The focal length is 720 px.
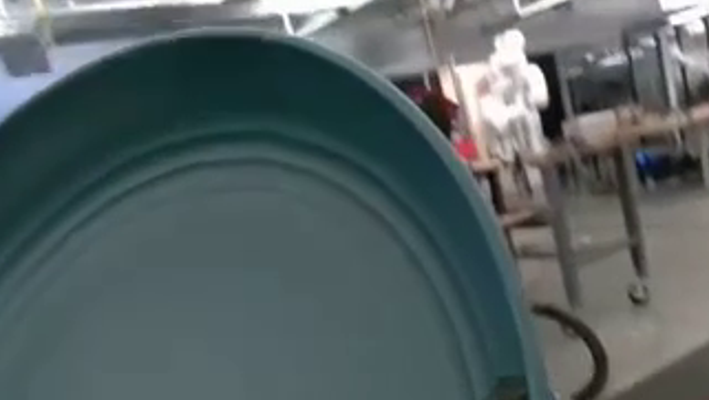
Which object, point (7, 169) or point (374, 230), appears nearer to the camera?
point (374, 230)

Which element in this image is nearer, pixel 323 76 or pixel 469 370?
pixel 469 370

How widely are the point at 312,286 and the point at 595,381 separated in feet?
9.528

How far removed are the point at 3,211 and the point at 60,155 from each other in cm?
2.0

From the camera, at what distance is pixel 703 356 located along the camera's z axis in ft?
9.074

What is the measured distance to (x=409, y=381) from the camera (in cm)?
13.1

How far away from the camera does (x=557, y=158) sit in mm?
3376

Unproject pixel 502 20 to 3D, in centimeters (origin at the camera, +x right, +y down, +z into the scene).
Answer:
(112.8, -134.3, 545.0)

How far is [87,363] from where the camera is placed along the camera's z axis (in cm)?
16.7

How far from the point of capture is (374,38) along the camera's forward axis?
18.195 feet

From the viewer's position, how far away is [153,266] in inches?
6.65

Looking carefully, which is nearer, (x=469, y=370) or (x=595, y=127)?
(x=469, y=370)

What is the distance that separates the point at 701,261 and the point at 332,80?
4470 millimetres

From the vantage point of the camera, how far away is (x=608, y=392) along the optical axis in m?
2.682

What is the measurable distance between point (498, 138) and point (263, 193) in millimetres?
3356

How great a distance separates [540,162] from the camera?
336.7cm

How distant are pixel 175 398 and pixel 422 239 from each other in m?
0.064

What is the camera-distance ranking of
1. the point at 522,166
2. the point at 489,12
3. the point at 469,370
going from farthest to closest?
the point at 489,12
the point at 522,166
the point at 469,370

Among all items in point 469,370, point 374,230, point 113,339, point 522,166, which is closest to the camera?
point 469,370

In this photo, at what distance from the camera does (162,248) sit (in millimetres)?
169

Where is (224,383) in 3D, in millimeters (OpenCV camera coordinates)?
(-27, 38, 151)

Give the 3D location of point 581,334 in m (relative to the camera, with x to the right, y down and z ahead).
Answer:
(1.033, 0.607, 3.105)

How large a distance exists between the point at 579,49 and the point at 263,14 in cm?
233.0
